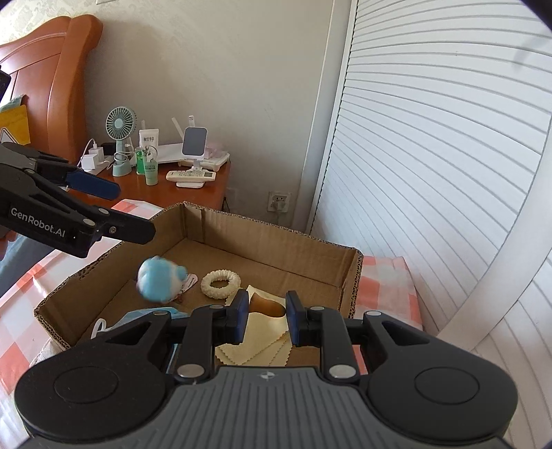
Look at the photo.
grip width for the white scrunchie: 1.8 in
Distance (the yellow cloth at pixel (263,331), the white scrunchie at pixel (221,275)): 3.6 in
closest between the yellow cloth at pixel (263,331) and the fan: the yellow cloth
